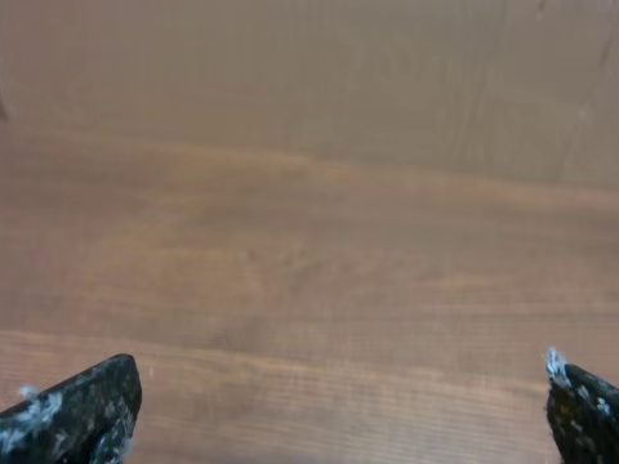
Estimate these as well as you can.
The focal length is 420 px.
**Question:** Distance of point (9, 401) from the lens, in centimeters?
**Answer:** 27.2 cm.

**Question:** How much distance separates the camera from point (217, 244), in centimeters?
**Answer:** 42.1 cm.

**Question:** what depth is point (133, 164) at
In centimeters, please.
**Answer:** 55.8 cm.

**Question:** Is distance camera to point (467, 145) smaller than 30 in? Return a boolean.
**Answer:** True

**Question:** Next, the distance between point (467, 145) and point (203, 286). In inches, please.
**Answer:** 16.5 in.

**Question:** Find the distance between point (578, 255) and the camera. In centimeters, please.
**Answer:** 43.3 cm.

